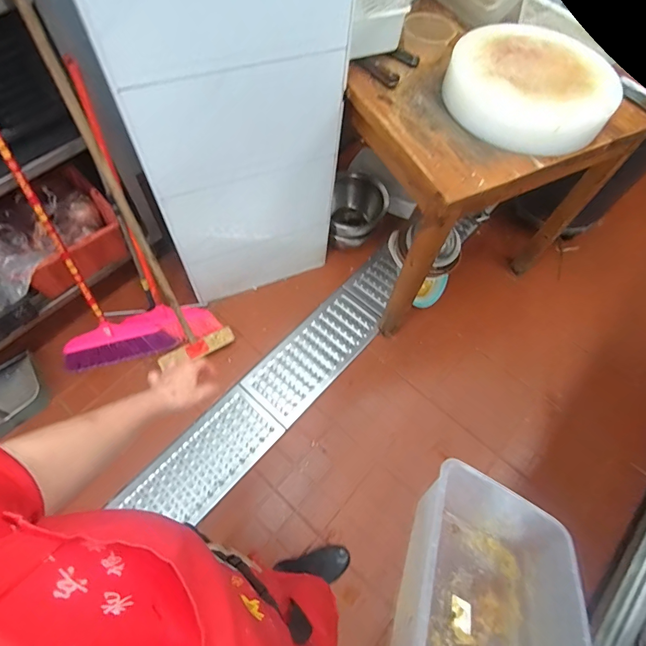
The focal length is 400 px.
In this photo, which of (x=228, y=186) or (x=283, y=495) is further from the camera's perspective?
(x=283, y=495)

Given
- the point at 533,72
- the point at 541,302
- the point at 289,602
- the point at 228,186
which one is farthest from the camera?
the point at 541,302

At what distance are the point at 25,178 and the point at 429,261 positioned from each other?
1.103m

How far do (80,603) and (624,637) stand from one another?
1.227 meters

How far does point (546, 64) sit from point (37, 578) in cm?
123.9

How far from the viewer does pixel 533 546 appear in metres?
0.646

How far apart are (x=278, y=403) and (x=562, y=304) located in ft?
3.971

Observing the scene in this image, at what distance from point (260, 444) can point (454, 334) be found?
794 mm

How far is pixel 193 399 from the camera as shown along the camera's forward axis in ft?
1.874

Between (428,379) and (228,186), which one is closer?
(228,186)

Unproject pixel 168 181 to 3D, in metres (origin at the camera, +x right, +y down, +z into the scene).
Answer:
(-0.403, -0.371, 1.040)

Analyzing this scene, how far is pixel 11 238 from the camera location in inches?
47.96

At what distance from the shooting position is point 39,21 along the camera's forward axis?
2.787 feet

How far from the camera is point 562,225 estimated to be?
132.8cm

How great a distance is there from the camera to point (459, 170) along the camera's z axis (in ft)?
2.865

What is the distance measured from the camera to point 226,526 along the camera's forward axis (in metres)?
1.210

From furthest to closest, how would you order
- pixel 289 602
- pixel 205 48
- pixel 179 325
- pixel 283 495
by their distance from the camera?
pixel 179 325 > pixel 283 495 > pixel 205 48 > pixel 289 602

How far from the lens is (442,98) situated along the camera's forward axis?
0.976 metres

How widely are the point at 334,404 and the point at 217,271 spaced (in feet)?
2.051

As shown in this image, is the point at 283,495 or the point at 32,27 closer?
the point at 32,27

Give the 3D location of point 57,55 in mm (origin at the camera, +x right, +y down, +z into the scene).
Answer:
(-599, -604, 896)

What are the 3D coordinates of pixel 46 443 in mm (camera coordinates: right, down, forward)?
(-264, 115, 379)

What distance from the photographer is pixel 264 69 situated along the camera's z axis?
87.7 cm
